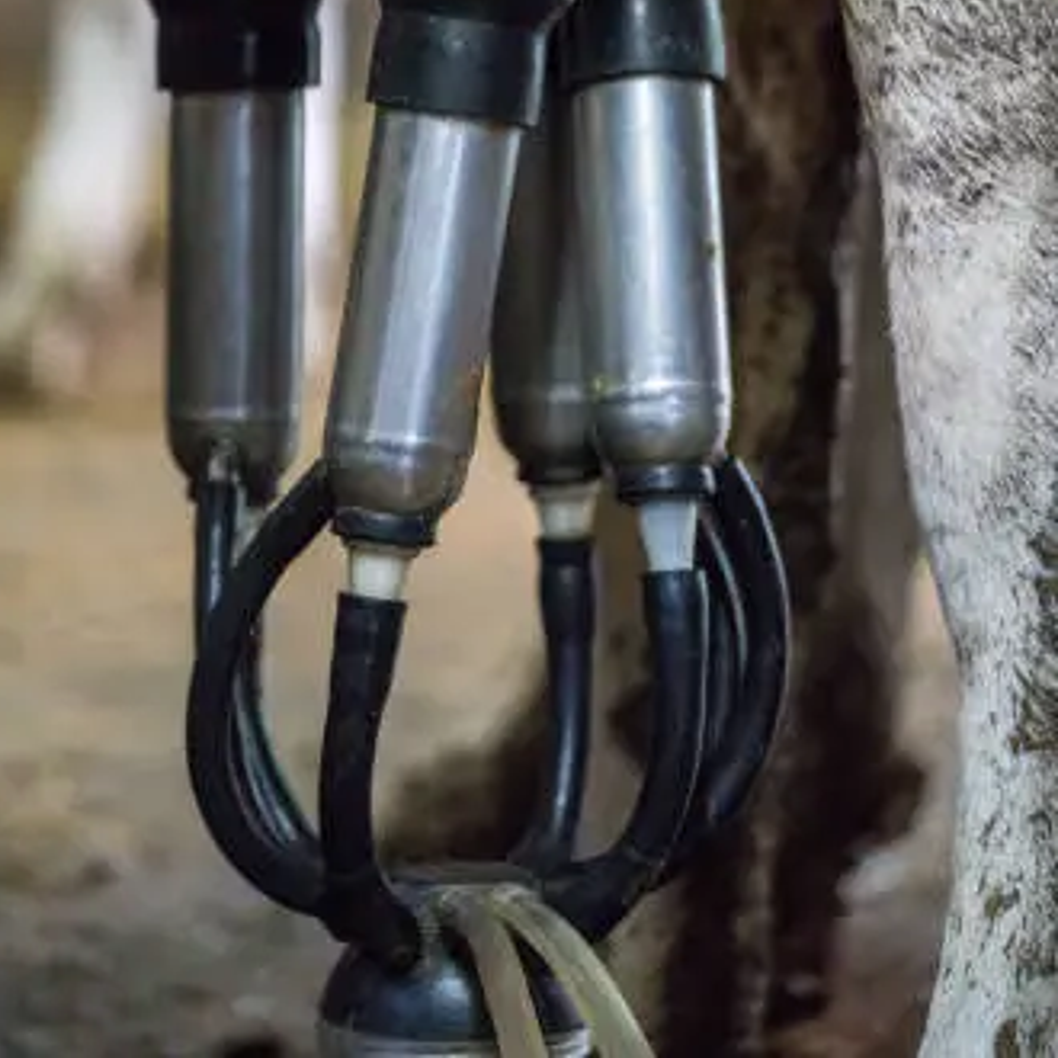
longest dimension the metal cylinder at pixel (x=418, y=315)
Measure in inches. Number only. 4.8
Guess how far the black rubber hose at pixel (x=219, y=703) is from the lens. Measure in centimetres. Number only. 154.2
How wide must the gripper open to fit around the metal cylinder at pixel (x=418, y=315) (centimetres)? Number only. 4.4
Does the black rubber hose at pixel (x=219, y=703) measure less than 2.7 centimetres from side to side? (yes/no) yes
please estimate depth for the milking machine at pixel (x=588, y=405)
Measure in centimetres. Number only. 159.9
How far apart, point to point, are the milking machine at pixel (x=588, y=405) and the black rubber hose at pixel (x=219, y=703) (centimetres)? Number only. 16.0
